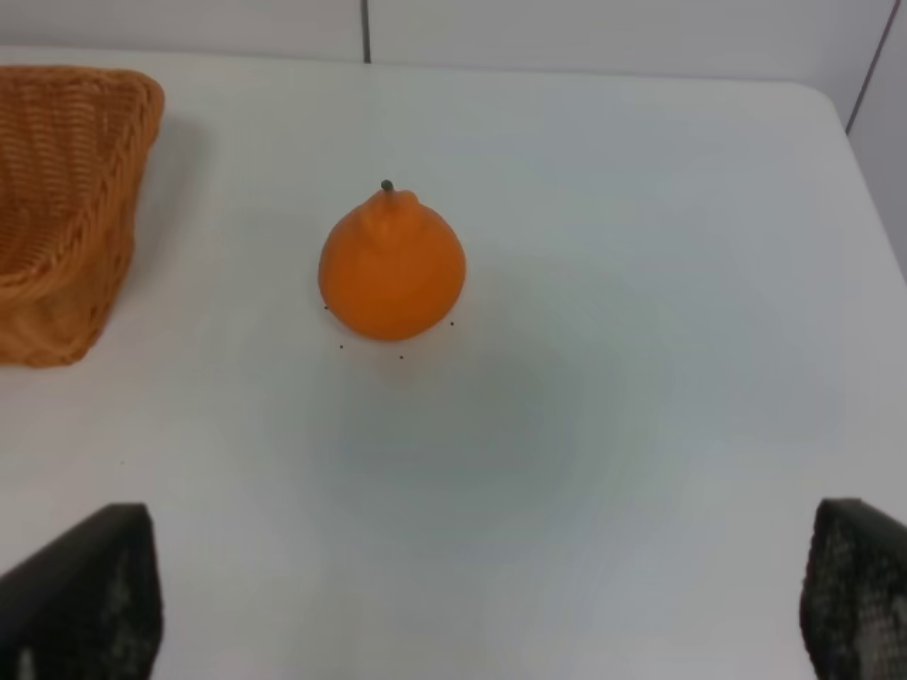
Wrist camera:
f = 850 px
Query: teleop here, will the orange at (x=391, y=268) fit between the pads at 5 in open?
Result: yes
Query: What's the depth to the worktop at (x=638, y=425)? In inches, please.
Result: 18 in
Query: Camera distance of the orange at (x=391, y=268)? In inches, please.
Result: 18 in
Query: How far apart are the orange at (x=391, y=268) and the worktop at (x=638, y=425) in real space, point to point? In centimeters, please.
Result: 15 cm
